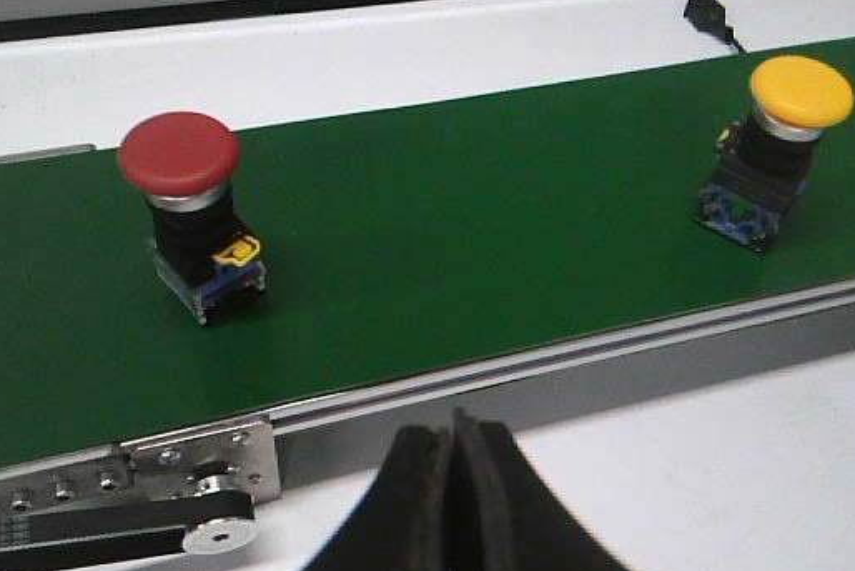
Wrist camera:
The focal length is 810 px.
(1) Which direction, left or right, in the image should the red button at (177, 153) be carried to place it onto the yellow button at (799, 90)?
Solution: right
(2) A tool is carried from the yellow button at (799, 90) straight over to the red button at (177, 153). Does it head right or left in the picture?
Solution: left
